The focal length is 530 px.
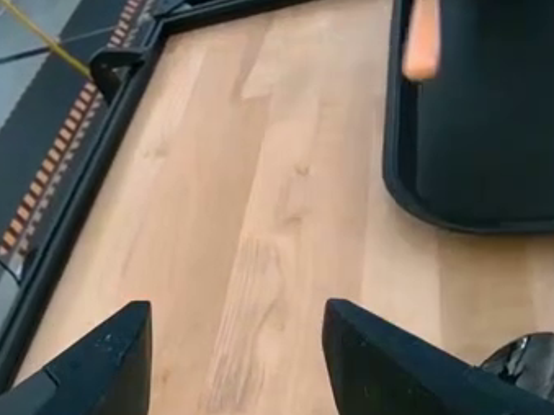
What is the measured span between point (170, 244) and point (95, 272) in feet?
0.229

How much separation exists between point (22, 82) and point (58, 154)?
2.754ft

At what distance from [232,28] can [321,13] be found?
103mm

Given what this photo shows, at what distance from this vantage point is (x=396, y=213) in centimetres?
39.0

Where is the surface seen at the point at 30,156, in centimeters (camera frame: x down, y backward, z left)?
(-22.6, -216.3, 106.3)

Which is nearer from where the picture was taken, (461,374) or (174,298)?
(461,374)

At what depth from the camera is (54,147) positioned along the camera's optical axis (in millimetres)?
2139

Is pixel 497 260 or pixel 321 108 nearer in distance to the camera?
pixel 497 260

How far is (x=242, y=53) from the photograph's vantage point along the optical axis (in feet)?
1.923

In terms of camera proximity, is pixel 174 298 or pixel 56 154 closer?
pixel 174 298

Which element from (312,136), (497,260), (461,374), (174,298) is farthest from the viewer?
(312,136)

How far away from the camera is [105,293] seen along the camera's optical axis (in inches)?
16.18

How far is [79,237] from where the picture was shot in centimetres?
46.3

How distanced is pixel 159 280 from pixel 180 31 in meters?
0.373

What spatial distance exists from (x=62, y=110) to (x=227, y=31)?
195.6 cm

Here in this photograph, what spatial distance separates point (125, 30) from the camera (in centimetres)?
267.8

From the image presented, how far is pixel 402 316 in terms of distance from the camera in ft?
1.102

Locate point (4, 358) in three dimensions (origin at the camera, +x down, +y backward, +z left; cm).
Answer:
(11.6, -37.2, 20.9)

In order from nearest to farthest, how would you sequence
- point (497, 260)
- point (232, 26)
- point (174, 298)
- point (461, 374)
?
1. point (461, 374)
2. point (497, 260)
3. point (174, 298)
4. point (232, 26)

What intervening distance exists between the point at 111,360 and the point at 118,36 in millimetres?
2836

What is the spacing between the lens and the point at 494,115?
42.4 cm

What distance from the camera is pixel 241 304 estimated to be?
372 millimetres

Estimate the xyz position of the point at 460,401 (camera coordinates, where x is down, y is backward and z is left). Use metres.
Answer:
(0.024, -0.068, -0.022)
